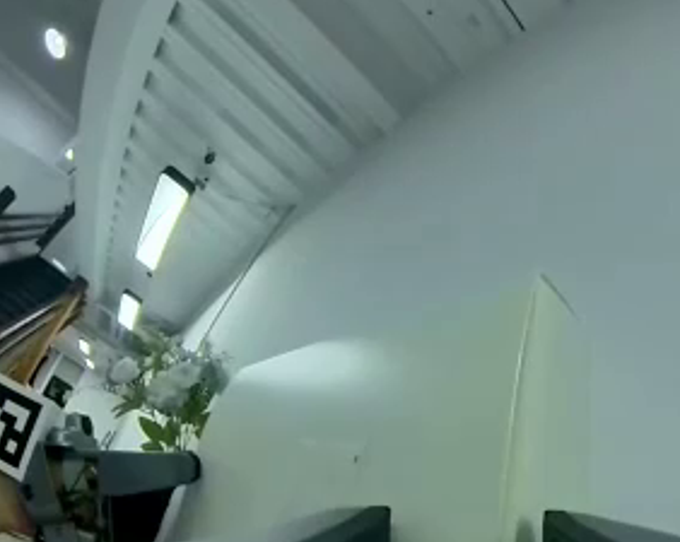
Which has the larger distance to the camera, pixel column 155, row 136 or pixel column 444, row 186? Pixel column 155, row 136
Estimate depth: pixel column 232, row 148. 2.19 m
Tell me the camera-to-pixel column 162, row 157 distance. 2.50 m
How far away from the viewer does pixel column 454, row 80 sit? 1.23 m
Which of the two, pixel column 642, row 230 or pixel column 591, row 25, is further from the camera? Pixel column 591, row 25
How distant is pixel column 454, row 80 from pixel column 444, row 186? 0.88 m
